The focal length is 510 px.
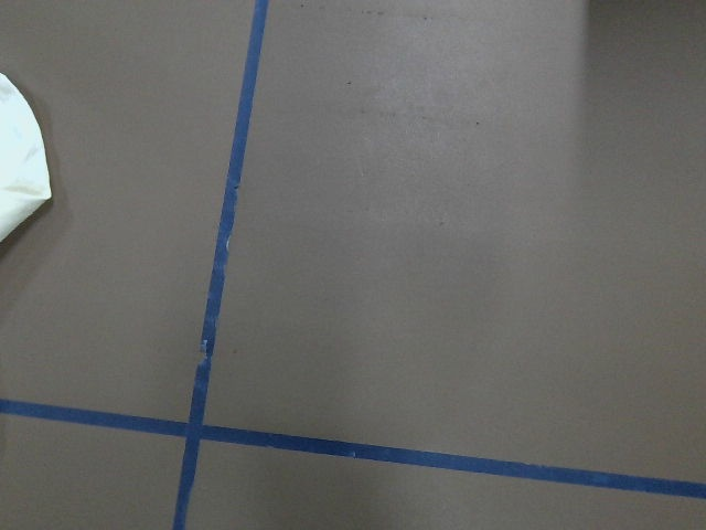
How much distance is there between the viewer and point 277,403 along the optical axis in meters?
0.357

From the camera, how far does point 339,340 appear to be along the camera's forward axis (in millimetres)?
361

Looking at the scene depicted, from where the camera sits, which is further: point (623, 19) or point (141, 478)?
point (623, 19)

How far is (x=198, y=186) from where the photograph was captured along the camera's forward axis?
1.237 ft

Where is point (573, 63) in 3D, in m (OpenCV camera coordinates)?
(0.163, -0.149, 0.381)

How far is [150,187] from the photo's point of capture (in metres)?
0.378

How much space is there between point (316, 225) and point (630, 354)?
0.784ft

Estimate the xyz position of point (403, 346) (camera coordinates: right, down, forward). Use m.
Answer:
(0.034, 0.058, 0.360)

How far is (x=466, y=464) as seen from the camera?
34.9cm

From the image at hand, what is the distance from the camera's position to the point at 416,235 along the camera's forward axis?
0.368m

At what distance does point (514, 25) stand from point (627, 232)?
0.574 ft

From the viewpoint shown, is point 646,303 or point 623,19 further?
point 623,19

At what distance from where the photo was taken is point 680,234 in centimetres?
36.4

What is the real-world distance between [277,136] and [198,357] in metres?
0.171

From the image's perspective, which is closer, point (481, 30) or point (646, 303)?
point (646, 303)

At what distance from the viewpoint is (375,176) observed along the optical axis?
0.374 meters

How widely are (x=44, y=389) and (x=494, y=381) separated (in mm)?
319

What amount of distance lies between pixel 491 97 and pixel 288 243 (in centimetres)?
18.5

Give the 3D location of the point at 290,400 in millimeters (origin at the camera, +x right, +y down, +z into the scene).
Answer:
(-45, 96, 357)

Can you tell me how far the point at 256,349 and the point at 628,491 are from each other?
272 millimetres

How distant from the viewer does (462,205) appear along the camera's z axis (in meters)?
0.370
